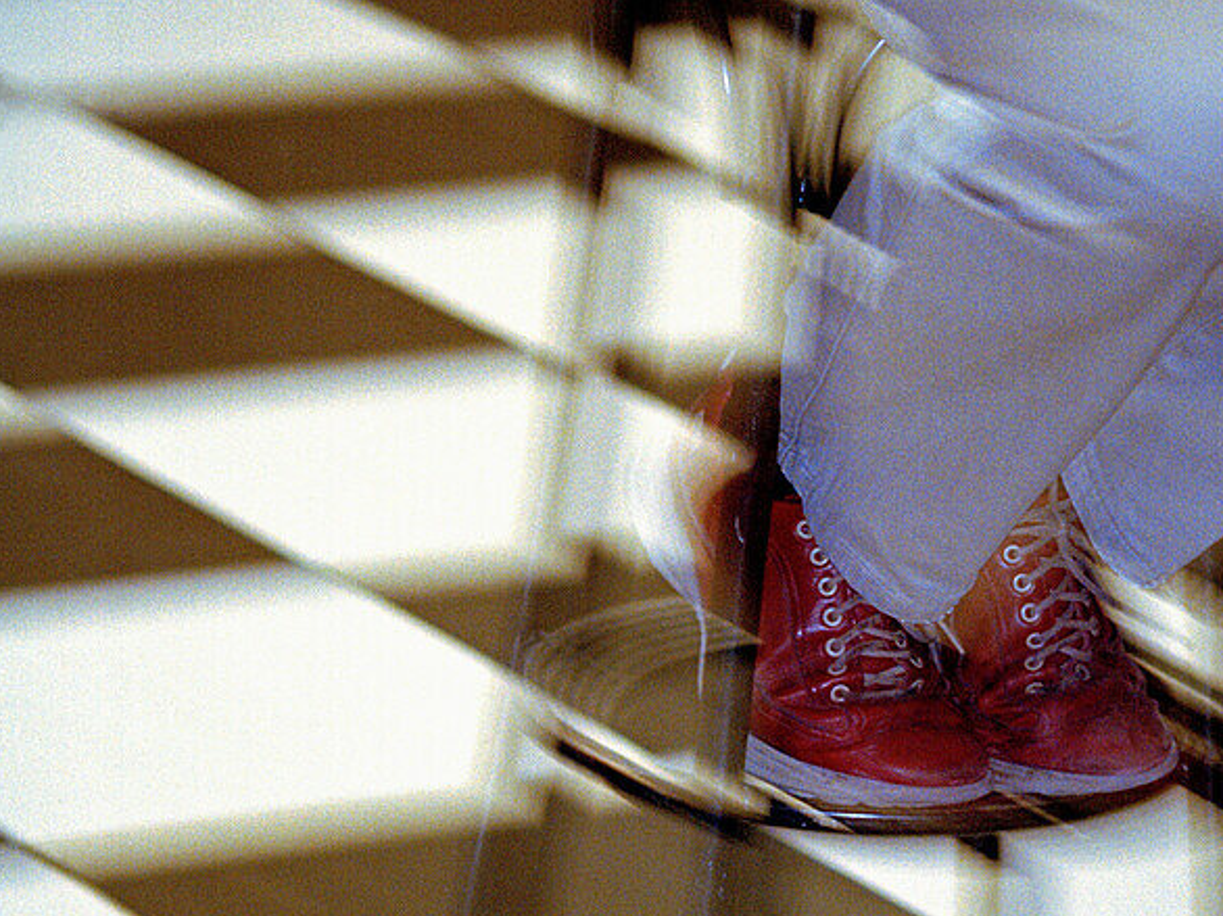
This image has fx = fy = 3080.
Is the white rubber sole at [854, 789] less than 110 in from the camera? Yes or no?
yes
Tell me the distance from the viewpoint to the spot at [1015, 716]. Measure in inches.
Maybe 82.1 in.
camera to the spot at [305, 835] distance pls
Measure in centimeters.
I'd estimate 200.7 cm.
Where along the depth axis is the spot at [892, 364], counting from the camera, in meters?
It's about 1.841 m away.
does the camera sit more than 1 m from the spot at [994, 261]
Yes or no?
yes
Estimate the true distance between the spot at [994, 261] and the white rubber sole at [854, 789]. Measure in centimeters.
About 40.2 cm, straight-line.
